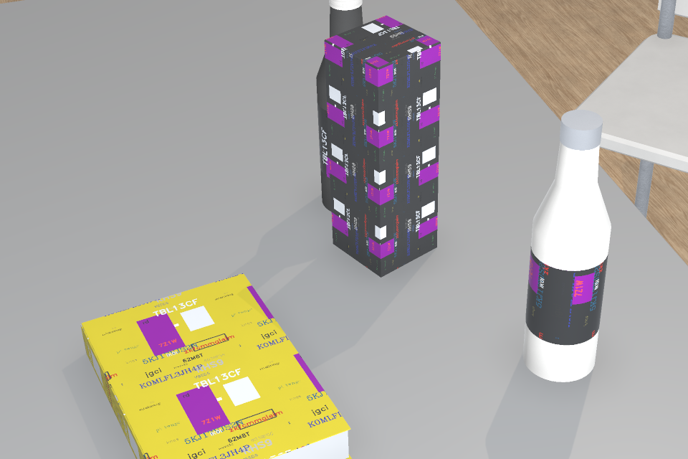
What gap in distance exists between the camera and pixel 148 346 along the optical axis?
3.275ft

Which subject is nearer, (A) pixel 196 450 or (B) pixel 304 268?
(A) pixel 196 450

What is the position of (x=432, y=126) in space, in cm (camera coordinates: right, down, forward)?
(7.8, -9.1, 106.9)

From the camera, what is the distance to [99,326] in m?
1.021

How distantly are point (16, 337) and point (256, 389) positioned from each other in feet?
0.810

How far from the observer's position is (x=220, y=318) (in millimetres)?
1026

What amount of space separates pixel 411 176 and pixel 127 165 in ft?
1.171

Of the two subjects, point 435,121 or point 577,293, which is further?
point 435,121

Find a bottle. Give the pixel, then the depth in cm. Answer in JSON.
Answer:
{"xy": [568, 258], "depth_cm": 92.5}

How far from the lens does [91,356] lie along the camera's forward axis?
1018 mm

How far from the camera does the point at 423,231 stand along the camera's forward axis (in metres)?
1.127

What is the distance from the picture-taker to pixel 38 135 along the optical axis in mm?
1345

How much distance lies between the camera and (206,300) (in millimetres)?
1046

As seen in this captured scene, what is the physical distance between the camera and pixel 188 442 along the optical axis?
908 mm

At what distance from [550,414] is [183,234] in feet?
1.353

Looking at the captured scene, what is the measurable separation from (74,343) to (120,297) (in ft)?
0.227

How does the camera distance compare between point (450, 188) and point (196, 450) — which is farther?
point (450, 188)

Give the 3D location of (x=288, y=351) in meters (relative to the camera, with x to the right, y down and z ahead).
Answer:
(-0.045, 0.099, 0.989)
